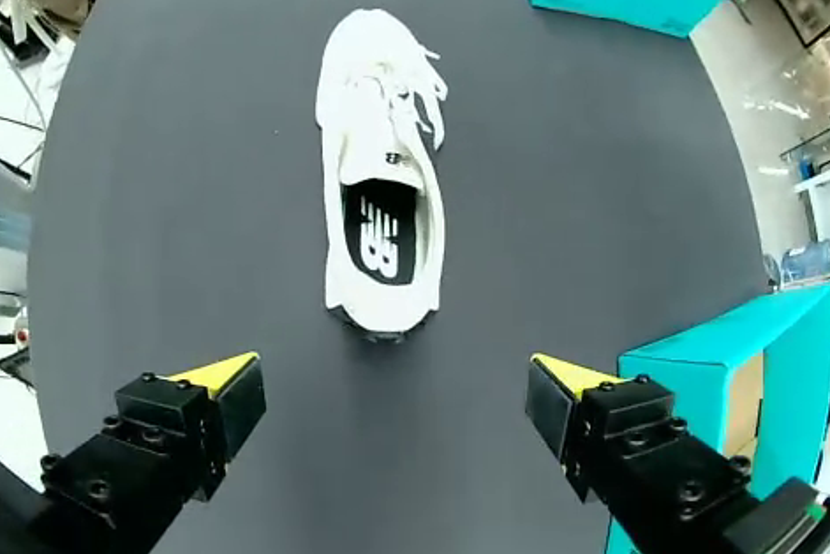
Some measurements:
| depth to the white shoe at x=383, y=205 | 29cm. |
| the white shoe at x=383, y=205 width, estimated | 7cm. |
